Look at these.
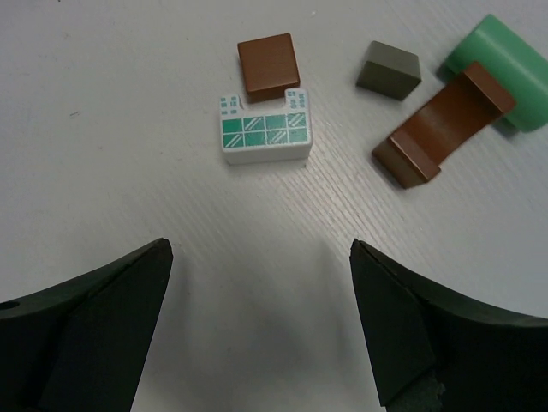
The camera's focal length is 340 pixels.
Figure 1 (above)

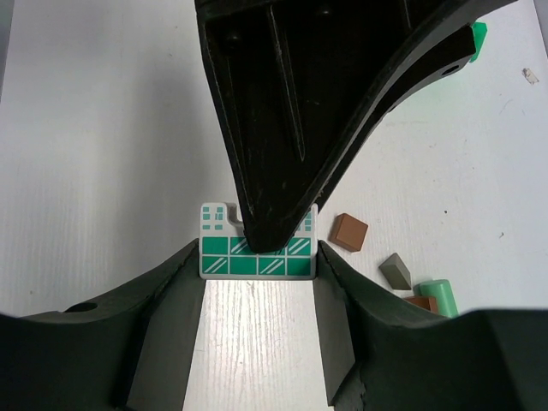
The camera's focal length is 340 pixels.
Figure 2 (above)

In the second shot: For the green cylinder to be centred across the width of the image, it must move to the left.
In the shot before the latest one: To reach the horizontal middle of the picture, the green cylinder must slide left.
